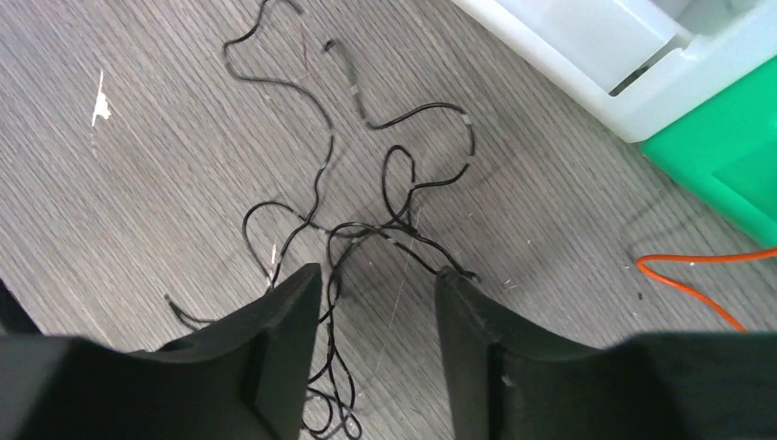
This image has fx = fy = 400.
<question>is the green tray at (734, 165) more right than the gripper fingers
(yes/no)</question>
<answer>yes</answer>
